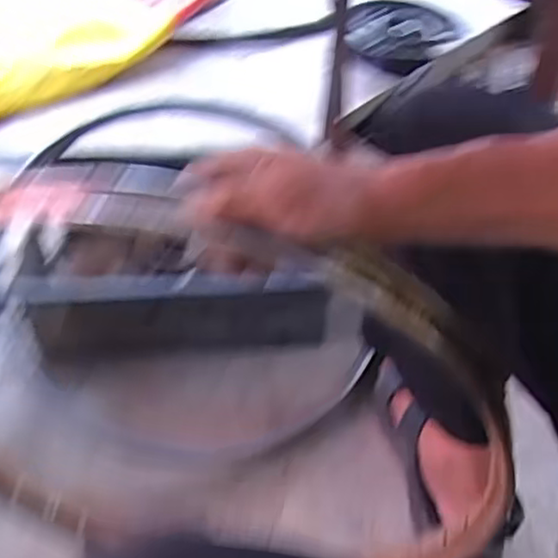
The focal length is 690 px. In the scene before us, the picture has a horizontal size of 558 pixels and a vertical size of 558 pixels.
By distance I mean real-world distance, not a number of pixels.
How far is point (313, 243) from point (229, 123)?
66.5 centimetres

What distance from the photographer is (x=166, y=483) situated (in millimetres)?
815

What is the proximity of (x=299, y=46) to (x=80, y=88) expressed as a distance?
477 mm

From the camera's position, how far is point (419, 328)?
43.2cm

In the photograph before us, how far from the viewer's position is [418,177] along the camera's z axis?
0.40 metres

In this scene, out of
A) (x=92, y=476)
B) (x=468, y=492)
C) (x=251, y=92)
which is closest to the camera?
(x=468, y=492)

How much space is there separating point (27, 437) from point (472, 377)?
0.53 m

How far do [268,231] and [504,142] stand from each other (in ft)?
0.51

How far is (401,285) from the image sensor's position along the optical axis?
0.43 m

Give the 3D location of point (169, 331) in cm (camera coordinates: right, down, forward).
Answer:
(-13.8, 6.3, 89.7)

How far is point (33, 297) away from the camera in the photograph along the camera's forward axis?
83.5 cm

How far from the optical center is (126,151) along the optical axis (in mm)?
1004

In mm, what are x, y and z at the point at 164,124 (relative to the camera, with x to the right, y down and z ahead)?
(-168, -229, 1002)

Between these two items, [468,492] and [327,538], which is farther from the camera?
[327,538]

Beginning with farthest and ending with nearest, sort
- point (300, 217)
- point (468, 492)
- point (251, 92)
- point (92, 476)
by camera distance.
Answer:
point (251, 92), point (92, 476), point (468, 492), point (300, 217)

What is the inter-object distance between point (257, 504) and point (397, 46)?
3.292 ft

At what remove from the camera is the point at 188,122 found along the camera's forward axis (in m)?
1.00

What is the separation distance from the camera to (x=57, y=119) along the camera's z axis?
1.35 m

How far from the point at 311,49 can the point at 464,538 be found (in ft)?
3.77

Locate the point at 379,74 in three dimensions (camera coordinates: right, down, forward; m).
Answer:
(0.214, -0.437, 1.419)

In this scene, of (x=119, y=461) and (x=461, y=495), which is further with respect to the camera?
(x=119, y=461)

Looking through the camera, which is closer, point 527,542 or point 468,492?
point 468,492

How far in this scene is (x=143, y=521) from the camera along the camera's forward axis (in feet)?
2.59
